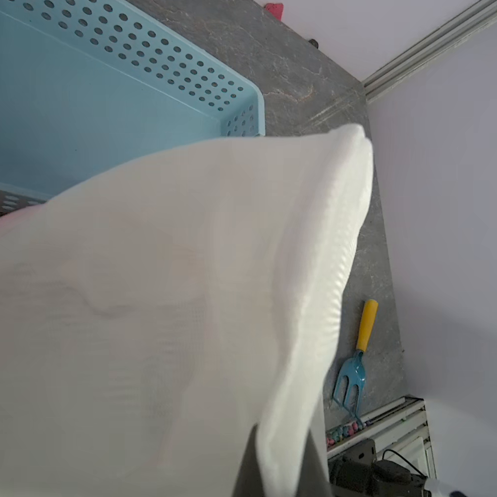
If I wanted my jaws lined up with the basket located at (61, 87), how far would I slide sideways? (Unit: cm)
22.2cm to the left.

What's the range from the camera to the basket located at (61, 87)? (Unit: cm)
Roughly 35.2cm from the viewpoint.

